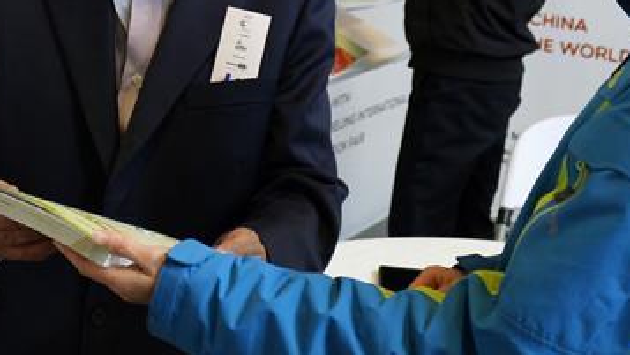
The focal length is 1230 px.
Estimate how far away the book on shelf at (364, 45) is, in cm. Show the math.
Edge pixels: (335, 44), (404, 44)
Actual span: about 22.8 cm
Apparent span = 404 - 335 = 69 px
Depth = focal length * actual span / apparent span = 1230 * 22.8 / 69 = 406.4 cm
